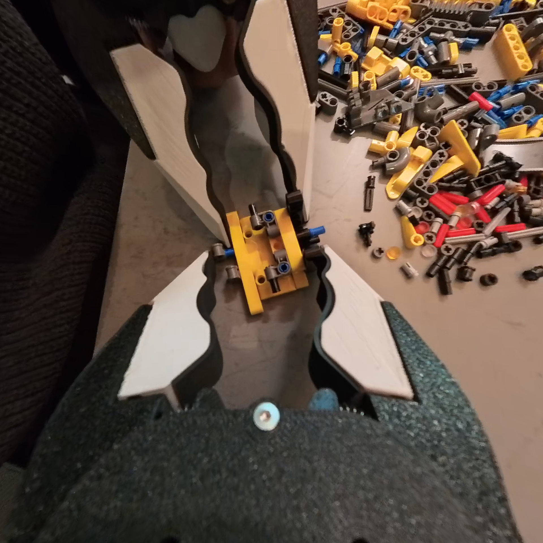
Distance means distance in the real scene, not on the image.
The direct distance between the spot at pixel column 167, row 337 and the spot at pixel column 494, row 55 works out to 0.28 m.
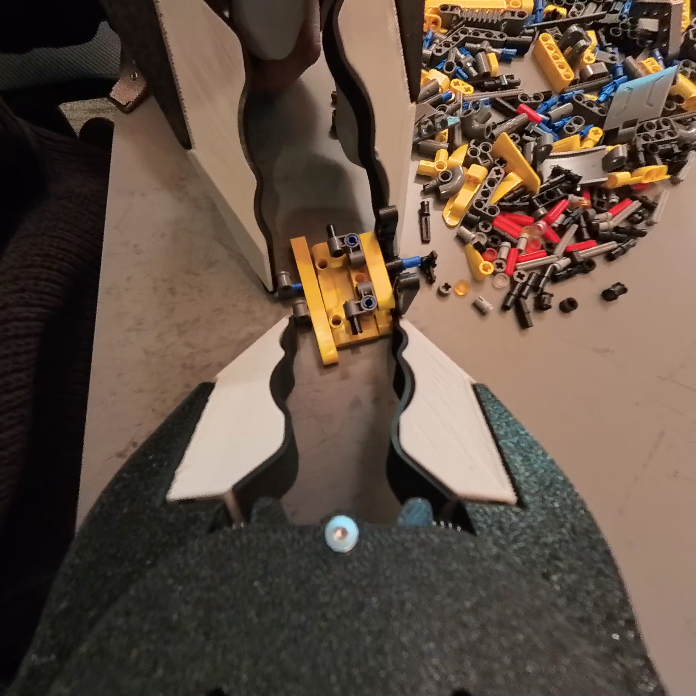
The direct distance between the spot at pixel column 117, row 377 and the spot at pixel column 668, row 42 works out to 0.39 m.
